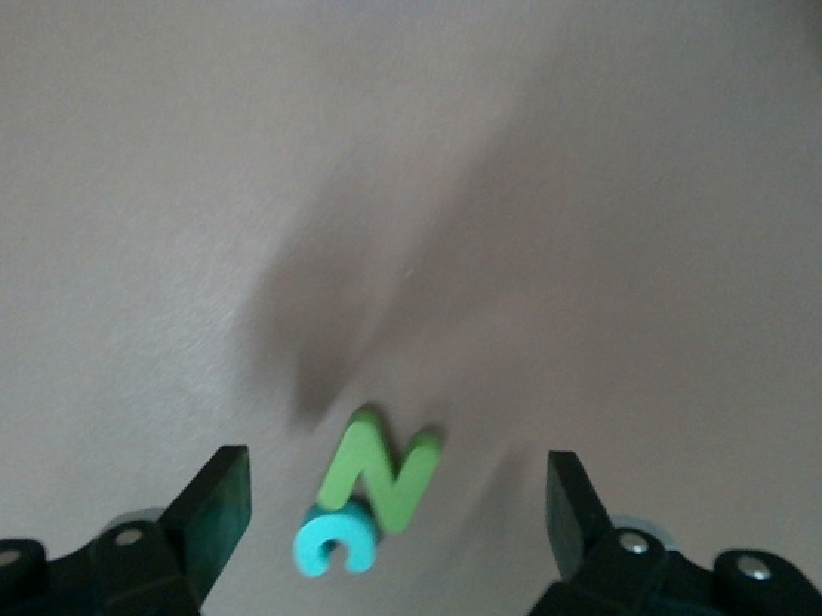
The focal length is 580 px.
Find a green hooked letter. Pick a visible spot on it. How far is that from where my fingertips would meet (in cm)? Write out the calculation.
Where the fingertips would meet: pixel (398, 484), depth ≈ 16.4 cm
Green hooked letter: pixel (362, 453), depth ≈ 17.2 cm
Forward = object depth - fingertip depth = 17.2 - 16.4 = 0.8 cm
Right of the fingertips ≈ -1.1 cm
Down from the fingertips ≈ -0.6 cm
Distance = sqrt(forward^2 + right^2 + down^2) = sqrt(0.8^2 + (-1.1)^2 + (-0.6)^2) = 1.5 cm
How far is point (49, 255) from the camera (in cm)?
16.5
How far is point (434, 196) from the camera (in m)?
0.164
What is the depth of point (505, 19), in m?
0.154
